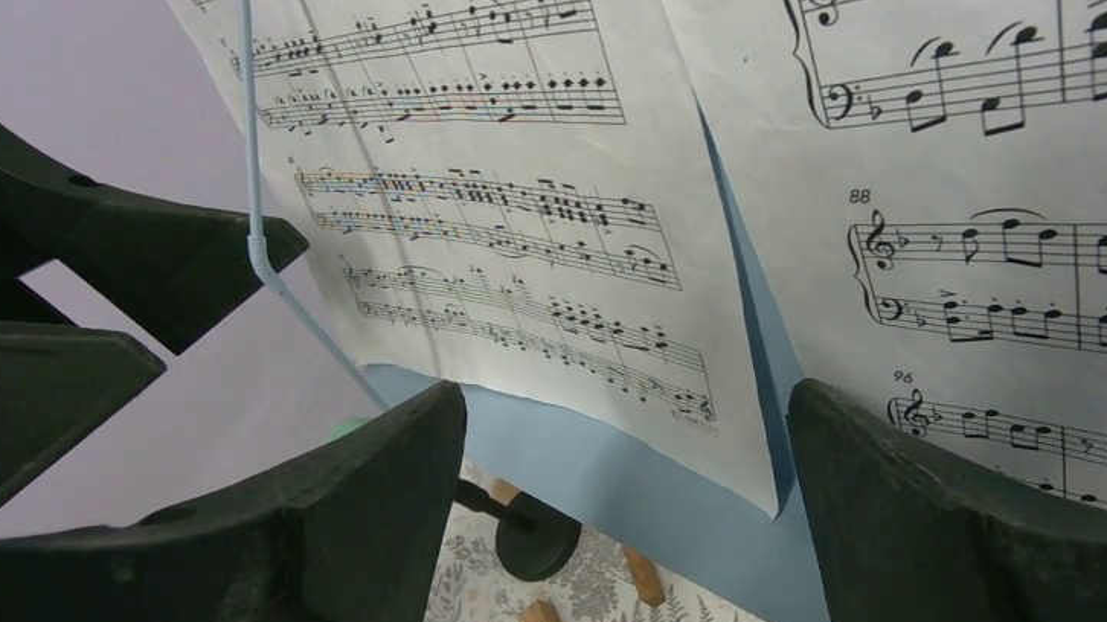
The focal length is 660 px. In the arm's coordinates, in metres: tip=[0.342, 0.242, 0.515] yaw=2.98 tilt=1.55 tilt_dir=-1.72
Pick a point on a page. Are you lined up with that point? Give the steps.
Page: pixel (985, 98)
Where the gripper would land if it went straight down: (703, 467)
Error right in the picture: about 0.079 m
Error up in the picture: about -0.004 m
Picture right, in the arm's axes = (cos(yaw), sin(yaw)) = (cos(2.98), sin(2.98)) = (-0.987, 0.161)
Picture up, in the arm's axes = (-sin(yaw), cos(yaw)) = (-0.161, -0.987)
Move = error right * picture right + error up * picture up = 0.079 * (-0.987, 0.161) + (-0.004) * (-0.161, -0.987) = (-0.077, 0.017) m
New position = tip + move = (0.342, 0.242) + (-0.077, 0.017) = (0.265, 0.259) m
Length of the move = sqrt((-0.077)^2 + 0.017^2) = 0.079 m
Lined up (within 0.02 m)? 0.079 >= 0.02, so no
